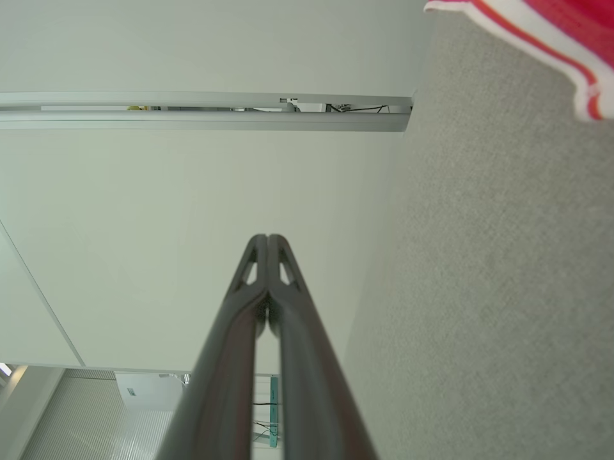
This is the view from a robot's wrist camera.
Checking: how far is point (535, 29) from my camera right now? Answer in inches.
4.4 inches
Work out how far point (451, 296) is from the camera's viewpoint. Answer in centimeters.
24.7 centimeters
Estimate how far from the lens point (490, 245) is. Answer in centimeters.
20.5 centimeters
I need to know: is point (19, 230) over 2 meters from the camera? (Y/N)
N
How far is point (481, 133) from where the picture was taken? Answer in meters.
0.218 meters
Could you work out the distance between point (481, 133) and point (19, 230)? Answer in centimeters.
110.9 centimeters
